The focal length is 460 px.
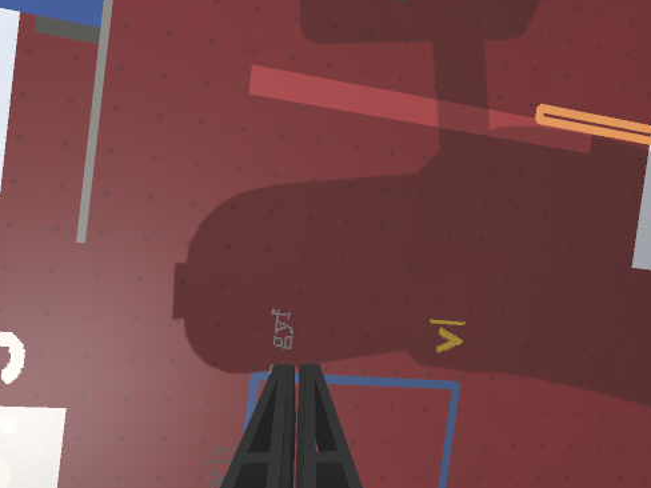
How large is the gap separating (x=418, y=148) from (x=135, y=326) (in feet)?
0.33

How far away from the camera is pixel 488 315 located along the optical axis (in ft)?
0.51

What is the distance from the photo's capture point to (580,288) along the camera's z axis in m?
0.16

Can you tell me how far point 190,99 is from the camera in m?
0.13

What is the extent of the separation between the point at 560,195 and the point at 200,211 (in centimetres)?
11.9

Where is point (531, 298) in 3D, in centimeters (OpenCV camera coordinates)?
(7.0, 1.8, 15.9)

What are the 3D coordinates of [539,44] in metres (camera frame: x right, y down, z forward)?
(0.071, -0.066, 0.150)

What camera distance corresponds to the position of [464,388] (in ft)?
0.51

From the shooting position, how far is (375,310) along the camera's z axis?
14.6cm

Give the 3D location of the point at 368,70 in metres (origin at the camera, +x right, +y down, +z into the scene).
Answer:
(0.013, -0.053, 0.138)

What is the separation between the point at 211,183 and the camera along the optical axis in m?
0.13

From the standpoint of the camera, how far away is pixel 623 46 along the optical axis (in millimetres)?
157

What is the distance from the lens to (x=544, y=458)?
6.55 inches

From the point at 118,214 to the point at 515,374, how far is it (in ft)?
0.45

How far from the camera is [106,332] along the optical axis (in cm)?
12.9
